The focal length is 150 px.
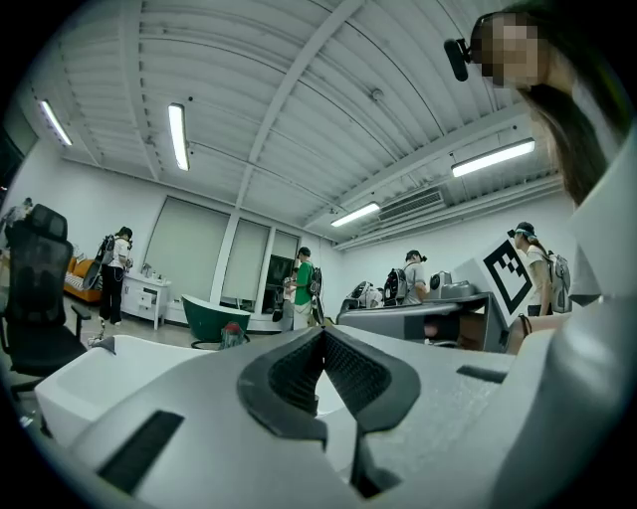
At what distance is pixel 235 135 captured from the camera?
1600 mm

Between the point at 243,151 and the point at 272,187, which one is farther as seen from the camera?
the point at 272,187

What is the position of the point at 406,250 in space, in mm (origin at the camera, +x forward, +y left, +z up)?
(3223, -2012, 79)

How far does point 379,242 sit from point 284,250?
2518 millimetres

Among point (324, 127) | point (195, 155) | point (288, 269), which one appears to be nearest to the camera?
point (324, 127)

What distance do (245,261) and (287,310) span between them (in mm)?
1470

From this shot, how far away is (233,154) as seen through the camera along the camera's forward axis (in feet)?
6.339

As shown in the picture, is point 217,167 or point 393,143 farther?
point 217,167

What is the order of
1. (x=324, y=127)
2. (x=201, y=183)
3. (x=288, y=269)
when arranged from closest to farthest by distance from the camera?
(x=324, y=127)
(x=201, y=183)
(x=288, y=269)

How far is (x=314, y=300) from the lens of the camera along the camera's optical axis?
2.337 metres

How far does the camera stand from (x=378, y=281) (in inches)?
142.31

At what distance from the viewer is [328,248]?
4.635 m

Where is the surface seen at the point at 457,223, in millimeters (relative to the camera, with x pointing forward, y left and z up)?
(2372, -2749, 607)

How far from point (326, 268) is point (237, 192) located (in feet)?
10.138

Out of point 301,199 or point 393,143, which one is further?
point 301,199

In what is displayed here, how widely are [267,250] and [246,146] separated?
7.601 feet

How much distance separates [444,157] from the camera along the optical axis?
1.520 m

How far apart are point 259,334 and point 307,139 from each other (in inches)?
146.39

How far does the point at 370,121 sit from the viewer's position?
1.359m

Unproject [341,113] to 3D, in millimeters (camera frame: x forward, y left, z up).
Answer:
(1320, -245, 1569)

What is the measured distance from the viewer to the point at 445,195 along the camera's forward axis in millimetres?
2211

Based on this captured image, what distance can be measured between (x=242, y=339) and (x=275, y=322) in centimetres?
141.4

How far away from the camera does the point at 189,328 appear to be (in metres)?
2.205
